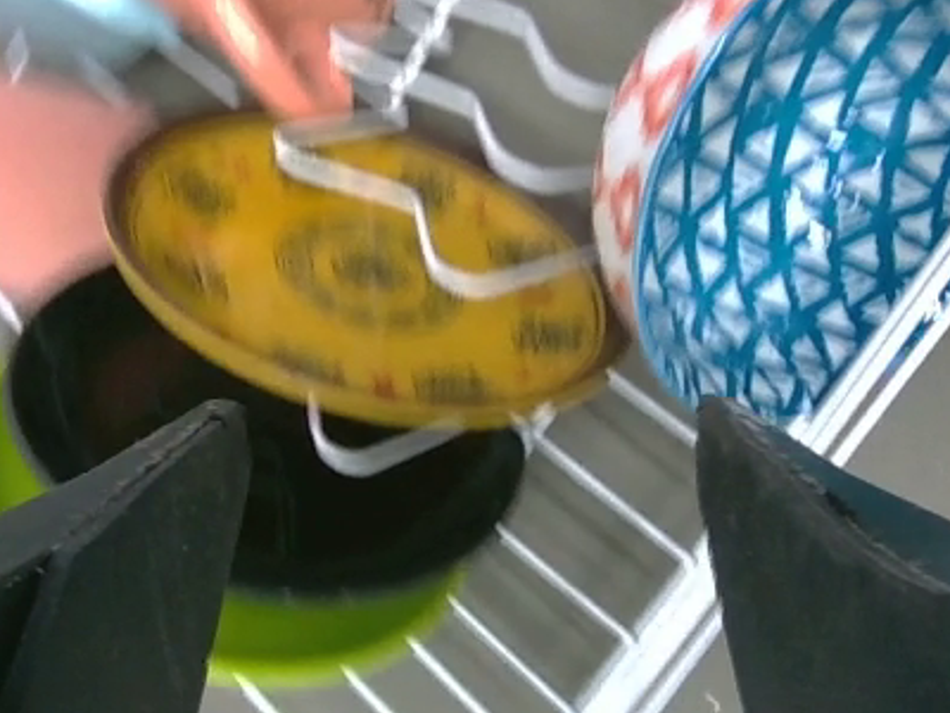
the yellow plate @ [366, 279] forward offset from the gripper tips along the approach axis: 9 cm
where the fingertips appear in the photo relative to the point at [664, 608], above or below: Above
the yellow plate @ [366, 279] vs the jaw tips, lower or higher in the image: Higher
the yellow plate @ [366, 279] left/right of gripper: Left
